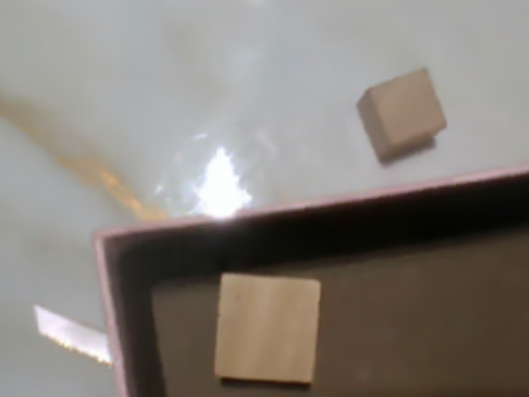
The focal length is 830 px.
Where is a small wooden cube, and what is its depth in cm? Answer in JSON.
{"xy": [269, 306], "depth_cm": 23.5}
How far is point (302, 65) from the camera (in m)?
0.275
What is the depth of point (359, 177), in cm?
27.6
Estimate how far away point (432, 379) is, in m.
0.271
